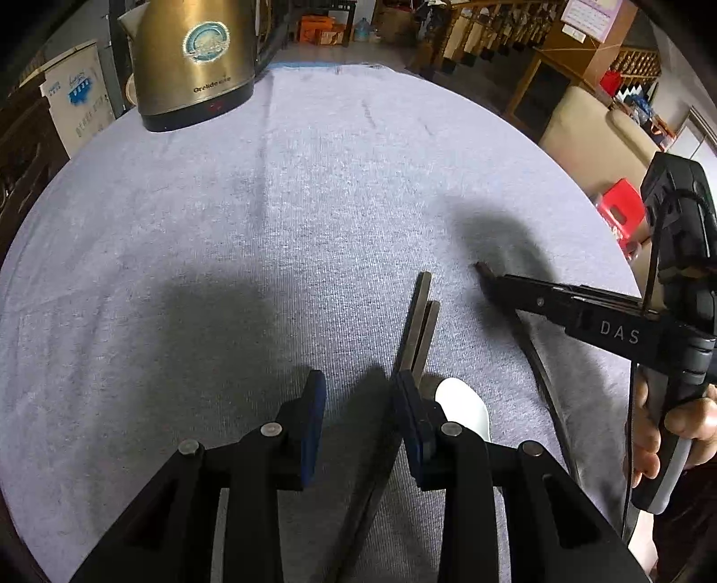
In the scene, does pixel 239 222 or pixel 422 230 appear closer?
pixel 239 222

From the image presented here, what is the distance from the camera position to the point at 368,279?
0.519 feet

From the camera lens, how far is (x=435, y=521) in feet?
0.346

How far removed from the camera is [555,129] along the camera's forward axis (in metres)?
1.085

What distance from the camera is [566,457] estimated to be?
124 mm

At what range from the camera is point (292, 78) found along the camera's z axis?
0.286 m

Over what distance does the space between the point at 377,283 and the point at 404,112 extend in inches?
9.92

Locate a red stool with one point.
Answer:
(623,210)

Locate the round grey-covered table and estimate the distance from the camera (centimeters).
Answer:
(313, 202), 17.8 centimeters

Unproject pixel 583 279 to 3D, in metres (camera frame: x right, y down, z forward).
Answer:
(0.221, -0.029, 0.202)

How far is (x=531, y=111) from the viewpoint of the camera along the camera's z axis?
1332 millimetres

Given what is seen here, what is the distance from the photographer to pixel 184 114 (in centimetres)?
21.1

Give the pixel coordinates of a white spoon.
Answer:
[464,406]

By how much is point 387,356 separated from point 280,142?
201 millimetres

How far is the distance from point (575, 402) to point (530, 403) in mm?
56

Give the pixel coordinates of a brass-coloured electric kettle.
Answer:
[196,58]

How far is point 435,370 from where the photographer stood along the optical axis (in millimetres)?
140

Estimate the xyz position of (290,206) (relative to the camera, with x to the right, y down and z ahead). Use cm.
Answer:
(-4.6, -6.8, 17.3)

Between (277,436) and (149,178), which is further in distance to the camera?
(149,178)

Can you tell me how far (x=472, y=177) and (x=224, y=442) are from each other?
0.283 meters

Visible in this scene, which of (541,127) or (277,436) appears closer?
(277,436)
